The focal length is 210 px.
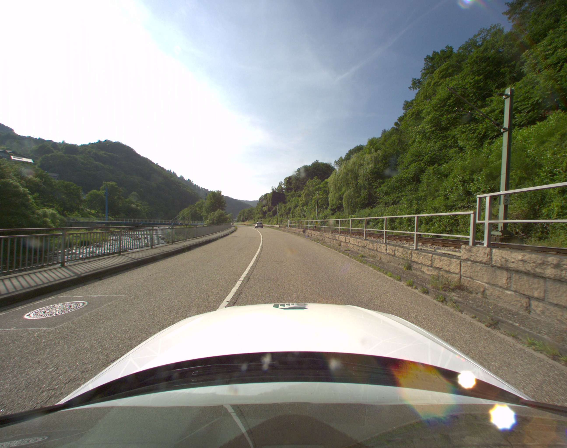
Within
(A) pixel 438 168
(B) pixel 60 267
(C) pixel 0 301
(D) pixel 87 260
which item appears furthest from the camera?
(A) pixel 438 168

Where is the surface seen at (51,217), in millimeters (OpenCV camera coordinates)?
(-45395, -981, 40894)

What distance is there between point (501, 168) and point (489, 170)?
0.98m

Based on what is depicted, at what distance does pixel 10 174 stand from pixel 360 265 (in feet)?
208

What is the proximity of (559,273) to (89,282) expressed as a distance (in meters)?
9.57

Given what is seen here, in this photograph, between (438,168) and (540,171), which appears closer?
(540,171)

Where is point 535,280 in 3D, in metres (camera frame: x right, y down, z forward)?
(3.69, 0.84, 3.16)

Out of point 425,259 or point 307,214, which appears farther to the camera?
point 307,214

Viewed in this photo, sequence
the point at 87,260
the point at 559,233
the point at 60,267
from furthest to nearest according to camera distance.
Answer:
1. the point at 559,233
2. the point at 87,260
3. the point at 60,267

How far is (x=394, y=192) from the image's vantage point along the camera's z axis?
25.5m

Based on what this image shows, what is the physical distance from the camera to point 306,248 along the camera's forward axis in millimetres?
12642

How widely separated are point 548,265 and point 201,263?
9.02 meters

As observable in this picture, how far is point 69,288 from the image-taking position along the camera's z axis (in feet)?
17.6

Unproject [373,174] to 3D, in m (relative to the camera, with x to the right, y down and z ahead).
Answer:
(12.92, -7.08, 31.84)

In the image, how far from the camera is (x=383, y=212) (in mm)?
23275

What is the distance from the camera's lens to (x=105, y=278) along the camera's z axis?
6107mm

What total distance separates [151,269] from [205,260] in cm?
205

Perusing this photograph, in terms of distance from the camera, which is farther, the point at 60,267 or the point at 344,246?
the point at 344,246

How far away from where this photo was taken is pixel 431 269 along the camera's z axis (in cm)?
536

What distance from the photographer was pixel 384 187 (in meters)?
26.6

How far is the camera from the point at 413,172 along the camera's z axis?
24.4 meters

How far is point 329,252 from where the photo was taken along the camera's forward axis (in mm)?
10873

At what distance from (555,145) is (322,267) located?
1562 centimetres
